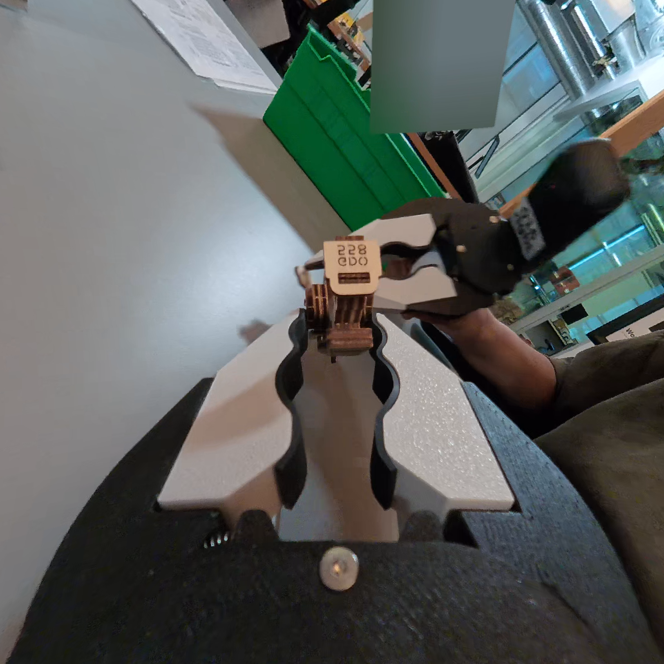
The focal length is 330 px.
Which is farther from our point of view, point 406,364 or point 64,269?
point 64,269

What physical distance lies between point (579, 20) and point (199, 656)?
20.176ft

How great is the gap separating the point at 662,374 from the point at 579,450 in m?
0.129

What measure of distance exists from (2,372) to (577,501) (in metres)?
0.164

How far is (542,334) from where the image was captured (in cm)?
415.9

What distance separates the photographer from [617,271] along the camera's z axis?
319.7 centimetres

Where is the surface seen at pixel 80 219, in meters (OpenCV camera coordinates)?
(-0.118, -0.052, 0.163)

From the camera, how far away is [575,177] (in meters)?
0.176

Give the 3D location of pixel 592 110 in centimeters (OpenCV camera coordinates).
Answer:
(335.7, -281.3, 420.1)

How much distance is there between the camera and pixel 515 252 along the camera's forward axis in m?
0.248

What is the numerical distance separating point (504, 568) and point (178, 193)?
0.252 m

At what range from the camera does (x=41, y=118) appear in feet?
0.588

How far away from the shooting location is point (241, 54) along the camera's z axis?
1.564 feet

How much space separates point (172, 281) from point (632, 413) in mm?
362

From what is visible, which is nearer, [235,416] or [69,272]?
[235,416]

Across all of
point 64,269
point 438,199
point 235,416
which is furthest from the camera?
point 438,199

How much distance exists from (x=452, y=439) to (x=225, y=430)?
5.3 centimetres

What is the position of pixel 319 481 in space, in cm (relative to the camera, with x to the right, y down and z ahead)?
(-0.6, 8.4, 18.0)

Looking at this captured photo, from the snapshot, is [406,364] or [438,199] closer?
[406,364]

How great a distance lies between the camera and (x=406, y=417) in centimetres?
8.0

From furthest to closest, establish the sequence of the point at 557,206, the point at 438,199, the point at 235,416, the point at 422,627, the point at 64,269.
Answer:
the point at 438,199
the point at 557,206
the point at 64,269
the point at 235,416
the point at 422,627

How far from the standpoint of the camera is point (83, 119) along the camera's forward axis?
0.654ft

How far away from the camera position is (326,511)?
0.172m
